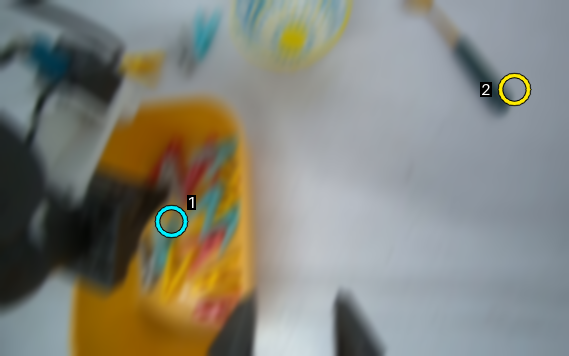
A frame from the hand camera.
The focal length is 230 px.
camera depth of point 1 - 283 mm
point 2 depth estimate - 245 mm
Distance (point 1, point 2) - 414 mm
